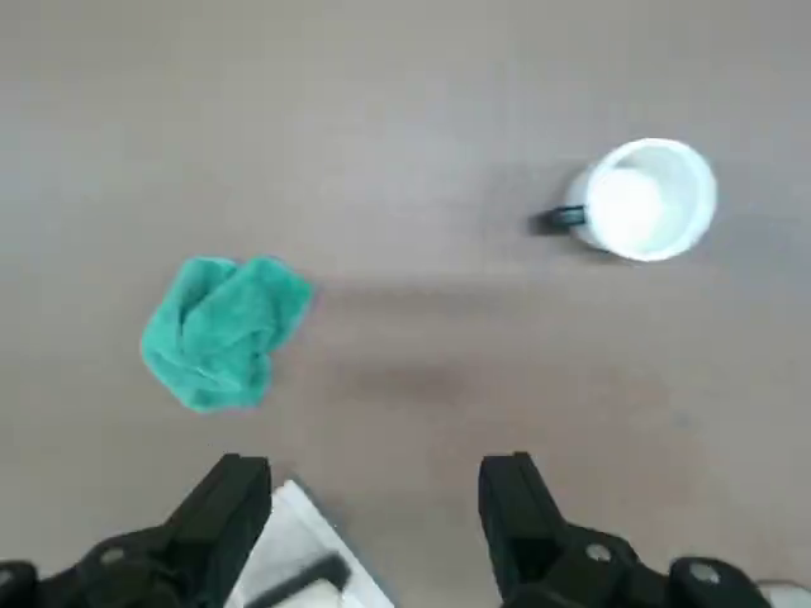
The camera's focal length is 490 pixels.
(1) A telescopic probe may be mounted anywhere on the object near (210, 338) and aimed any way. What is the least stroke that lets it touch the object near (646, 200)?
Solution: about 0.231 m
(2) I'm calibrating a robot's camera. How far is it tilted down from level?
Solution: about 80°
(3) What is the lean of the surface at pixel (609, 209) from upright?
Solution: about 87°
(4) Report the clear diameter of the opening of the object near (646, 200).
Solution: about 0.086 m
